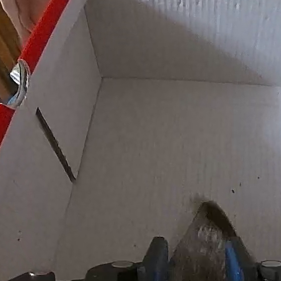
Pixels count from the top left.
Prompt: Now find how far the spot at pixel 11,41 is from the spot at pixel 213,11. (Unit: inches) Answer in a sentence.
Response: They're about 19.1 in apart.

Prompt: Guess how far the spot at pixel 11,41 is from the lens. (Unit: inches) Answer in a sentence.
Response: Its depth is about 24.9 in.

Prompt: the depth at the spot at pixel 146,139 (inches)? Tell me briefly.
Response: About 10.8 in.

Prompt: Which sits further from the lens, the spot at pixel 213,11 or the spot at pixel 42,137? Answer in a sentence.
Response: The spot at pixel 213,11, it's more distant.

